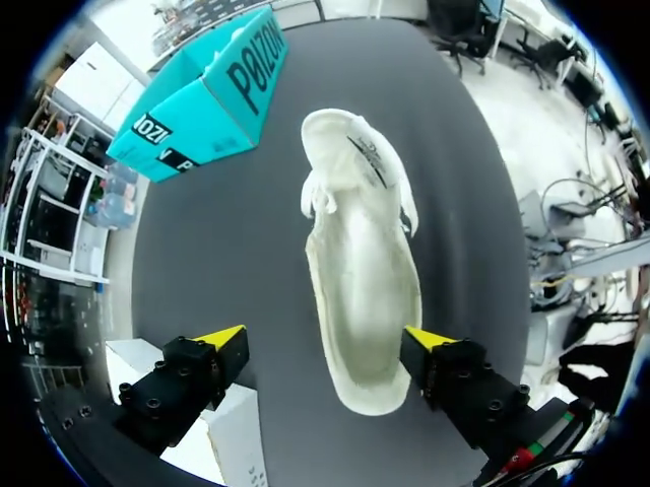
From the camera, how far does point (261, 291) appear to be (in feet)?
0.833

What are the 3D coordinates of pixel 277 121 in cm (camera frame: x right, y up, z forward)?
(-8.3, 21.8, 31.1)

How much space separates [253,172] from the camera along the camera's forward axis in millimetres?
295

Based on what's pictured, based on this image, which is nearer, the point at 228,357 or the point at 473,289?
the point at 228,357

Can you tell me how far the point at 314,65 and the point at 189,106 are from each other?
11.86 inches

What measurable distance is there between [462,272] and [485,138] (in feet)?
0.738

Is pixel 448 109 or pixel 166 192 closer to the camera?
pixel 448 109

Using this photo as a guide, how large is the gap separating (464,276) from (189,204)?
1.398ft

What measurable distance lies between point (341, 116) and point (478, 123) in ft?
1.047

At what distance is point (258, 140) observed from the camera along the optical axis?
30.6cm

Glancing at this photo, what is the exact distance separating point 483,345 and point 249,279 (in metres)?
0.306

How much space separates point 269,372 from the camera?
0.756 ft

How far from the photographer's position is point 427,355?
0.072 m

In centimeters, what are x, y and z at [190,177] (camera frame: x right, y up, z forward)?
(-25.7, 13.7, 32.9)

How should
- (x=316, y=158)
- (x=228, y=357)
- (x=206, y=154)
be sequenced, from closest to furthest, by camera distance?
1. (x=228, y=357)
2. (x=316, y=158)
3. (x=206, y=154)

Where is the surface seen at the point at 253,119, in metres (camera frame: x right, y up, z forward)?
(-0.117, 0.208, 0.282)

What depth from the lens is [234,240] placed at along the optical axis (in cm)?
27.7

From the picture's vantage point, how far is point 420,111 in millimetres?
264

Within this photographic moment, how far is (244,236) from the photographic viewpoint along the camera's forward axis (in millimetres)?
275

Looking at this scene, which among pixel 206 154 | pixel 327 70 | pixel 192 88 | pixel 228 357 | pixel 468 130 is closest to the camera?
pixel 228 357

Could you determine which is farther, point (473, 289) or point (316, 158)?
point (473, 289)

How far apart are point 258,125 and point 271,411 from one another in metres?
0.431

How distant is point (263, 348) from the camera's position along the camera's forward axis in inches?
9.39
